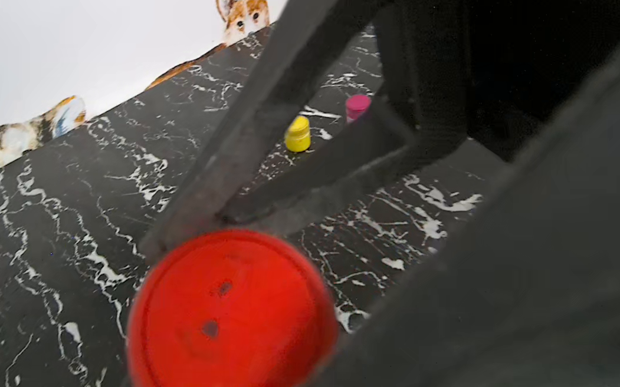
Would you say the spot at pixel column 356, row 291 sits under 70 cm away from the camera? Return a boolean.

True

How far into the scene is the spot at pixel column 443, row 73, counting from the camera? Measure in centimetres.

9.3 cm.

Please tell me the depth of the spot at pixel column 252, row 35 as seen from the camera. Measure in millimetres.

803 mm.

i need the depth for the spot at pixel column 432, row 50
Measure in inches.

3.4 in.

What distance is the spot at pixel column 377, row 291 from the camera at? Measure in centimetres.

39.3 cm.

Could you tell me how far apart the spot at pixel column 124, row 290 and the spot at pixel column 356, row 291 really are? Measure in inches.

8.8 in.

